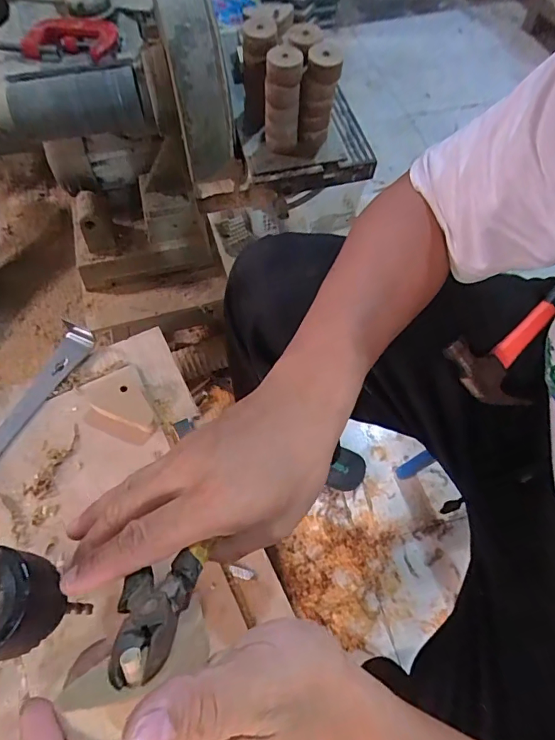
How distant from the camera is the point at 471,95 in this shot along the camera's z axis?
1.50 meters

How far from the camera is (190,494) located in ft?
0.77

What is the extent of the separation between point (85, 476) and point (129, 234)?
489 mm

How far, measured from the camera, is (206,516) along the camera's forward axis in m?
0.23

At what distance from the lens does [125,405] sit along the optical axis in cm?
45.0

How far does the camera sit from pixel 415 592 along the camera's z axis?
0.81 m

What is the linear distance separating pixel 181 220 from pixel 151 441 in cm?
45.0

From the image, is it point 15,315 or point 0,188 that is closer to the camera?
point 15,315

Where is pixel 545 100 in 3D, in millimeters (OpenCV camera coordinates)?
(158, -159, 269)

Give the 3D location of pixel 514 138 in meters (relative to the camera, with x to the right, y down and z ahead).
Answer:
(0.148, -0.145, 0.286)

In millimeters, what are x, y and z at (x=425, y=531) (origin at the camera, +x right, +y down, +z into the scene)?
(278, 303, 856)

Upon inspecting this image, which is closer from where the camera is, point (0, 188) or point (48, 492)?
point (48, 492)

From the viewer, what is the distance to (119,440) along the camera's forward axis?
43.8 cm

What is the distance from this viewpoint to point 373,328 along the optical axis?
31.5 centimetres

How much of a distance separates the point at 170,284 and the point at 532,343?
598 mm

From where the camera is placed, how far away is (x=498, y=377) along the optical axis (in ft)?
1.40

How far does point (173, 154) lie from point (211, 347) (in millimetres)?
401

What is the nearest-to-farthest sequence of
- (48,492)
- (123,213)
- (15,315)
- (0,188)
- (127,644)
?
(127,644), (48,492), (123,213), (15,315), (0,188)

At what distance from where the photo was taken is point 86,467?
1.396 feet

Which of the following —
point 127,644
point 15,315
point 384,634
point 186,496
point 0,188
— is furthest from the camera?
point 0,188

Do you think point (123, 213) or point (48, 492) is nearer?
point (48, 492)

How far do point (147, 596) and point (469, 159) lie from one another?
338 millimetres

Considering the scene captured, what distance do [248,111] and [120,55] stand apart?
19.1 centimetres
